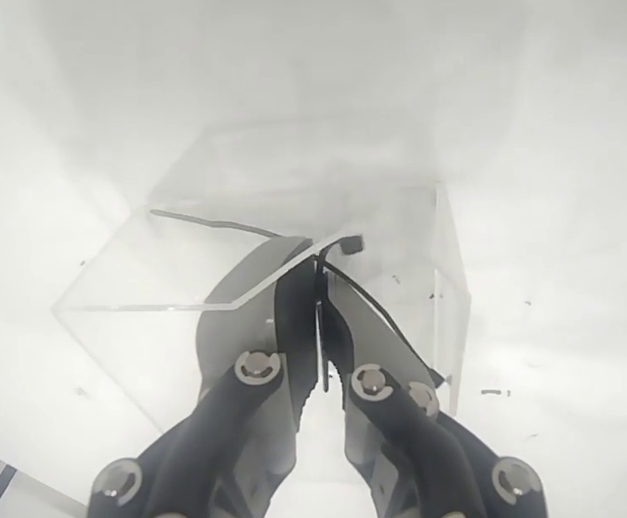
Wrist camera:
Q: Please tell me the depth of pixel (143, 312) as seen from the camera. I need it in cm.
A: 15.9 centimetres.
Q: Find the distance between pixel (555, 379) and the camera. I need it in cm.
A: Somewhere near 15.1 centimetres.
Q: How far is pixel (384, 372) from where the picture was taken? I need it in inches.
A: The camera is 3.3 inches from pixel (384, 372).
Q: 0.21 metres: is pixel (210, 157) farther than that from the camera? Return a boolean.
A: False
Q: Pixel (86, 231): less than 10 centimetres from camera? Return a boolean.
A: False
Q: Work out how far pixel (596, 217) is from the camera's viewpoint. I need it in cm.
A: About 10.4 centimetres.
